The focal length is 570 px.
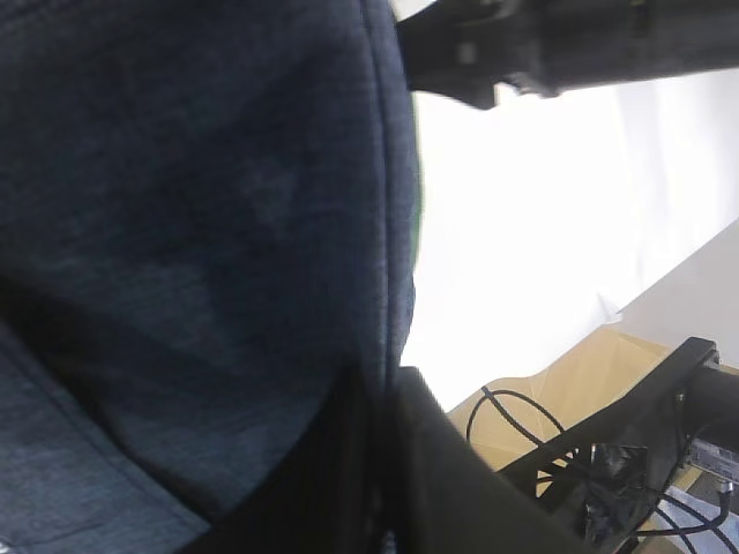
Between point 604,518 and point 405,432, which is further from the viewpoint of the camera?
point 604,518

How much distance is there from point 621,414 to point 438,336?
23.3 cm

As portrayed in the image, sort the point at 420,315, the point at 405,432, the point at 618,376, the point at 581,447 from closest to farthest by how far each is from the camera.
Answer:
the point at 405,432 < the point at 420,315 < the point at 581,447 < the point at 618,376

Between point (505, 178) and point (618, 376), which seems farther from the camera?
point (618, 376)

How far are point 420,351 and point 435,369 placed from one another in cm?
2.3

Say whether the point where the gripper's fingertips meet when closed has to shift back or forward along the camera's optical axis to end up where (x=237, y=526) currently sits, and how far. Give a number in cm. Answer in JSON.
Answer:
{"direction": "back", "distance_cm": 5.5}

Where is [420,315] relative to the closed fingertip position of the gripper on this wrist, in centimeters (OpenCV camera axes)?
(3.4, 1.0, 28.5)

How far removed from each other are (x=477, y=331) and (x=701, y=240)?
1.119 ft

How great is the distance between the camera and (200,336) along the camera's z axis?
120 mm

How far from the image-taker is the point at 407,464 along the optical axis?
81mm

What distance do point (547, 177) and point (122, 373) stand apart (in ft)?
1.326

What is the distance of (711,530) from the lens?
594 mm

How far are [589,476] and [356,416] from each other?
526 millimetres

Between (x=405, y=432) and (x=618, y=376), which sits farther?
(x=618, y=376)

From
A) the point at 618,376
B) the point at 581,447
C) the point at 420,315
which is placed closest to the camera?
the point at 420,315

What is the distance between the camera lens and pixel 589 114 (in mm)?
482

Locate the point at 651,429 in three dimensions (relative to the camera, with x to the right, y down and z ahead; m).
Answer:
(0.262, 0.160, 0.532)

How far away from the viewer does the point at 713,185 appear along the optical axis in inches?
24.56

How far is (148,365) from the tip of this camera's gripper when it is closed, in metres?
0.050

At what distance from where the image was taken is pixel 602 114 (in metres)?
0.492

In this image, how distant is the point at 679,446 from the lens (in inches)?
21.89

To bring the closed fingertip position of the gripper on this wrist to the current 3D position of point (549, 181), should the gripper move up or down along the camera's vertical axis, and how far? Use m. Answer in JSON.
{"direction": "up", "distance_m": 0.094}

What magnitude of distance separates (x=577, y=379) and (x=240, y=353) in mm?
2012

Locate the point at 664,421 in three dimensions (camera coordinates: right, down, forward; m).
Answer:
(0.277, 0.154, 0.538)

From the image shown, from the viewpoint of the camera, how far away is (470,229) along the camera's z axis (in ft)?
1.380

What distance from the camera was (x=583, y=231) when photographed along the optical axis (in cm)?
50.0

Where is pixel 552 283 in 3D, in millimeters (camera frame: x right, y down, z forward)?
(156, 22, 486)
